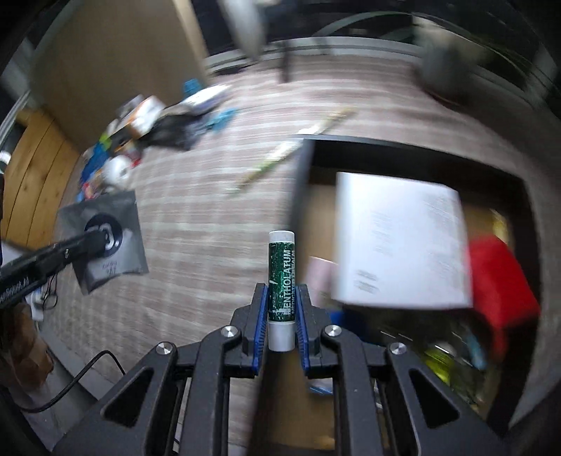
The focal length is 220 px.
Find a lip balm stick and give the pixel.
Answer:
(281,280)

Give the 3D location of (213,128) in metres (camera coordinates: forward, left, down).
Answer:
(0.298, 0.105, -0.166)

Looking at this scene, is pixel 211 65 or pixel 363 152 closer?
pixel 363 152

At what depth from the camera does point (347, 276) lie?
0.155 m

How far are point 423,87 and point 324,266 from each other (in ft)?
1.185

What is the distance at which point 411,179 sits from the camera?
20.8cm

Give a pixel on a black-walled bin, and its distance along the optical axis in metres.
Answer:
[419,151], 0.174 metres

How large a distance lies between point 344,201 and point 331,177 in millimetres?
64

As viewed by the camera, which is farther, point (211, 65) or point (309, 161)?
point (211, 65)

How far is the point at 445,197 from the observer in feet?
0.533

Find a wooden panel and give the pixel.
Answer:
(31,175)

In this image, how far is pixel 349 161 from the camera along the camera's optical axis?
0.215 m

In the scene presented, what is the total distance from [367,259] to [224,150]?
23.4cm

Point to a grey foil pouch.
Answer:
(129, 250)

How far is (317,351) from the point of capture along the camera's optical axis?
72mm

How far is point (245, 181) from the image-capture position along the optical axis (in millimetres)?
253

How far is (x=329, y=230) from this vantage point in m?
0.216

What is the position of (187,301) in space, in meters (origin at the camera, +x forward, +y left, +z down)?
(0.223, 0.107, 0.076)

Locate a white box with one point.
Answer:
(400, 239)

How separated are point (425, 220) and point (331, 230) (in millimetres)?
95

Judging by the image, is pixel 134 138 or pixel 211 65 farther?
pixel 211 65

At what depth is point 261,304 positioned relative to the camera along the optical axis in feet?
0.336
